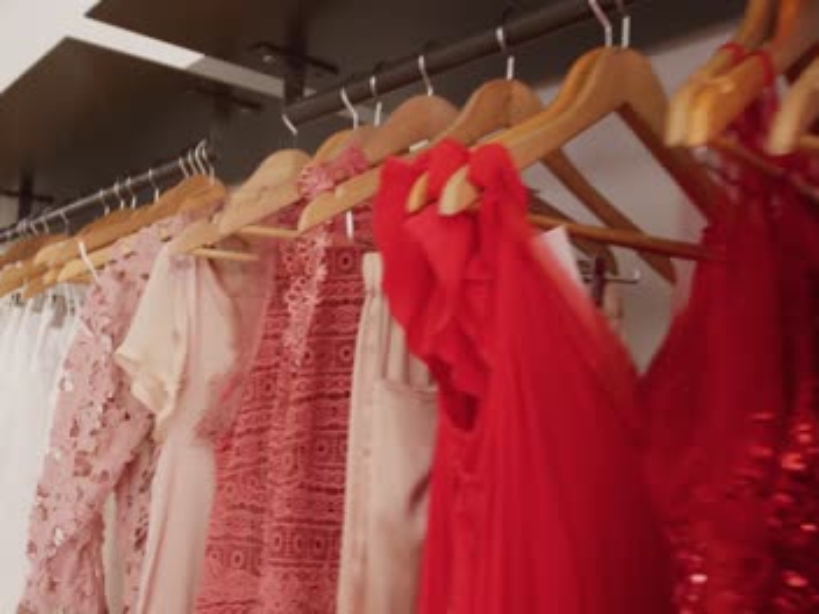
The camera depth at the wall-mounted shelf @ (47, 143) is 3.45 m.
The spot at (550, 422) lies at a distance from the wall-mounted shelf @ (47, 143) of about 1.77 m.
Of the clothing rack @ (77, 205) and the wooden hanger @ (587, 110), the lower depth value goes to the wooden hanger.
The z-distance from the camera to the spot at (336, 401) is 2.28 m.
Looking through the camera, the spot at (550, 422) is about 1.98 m away.
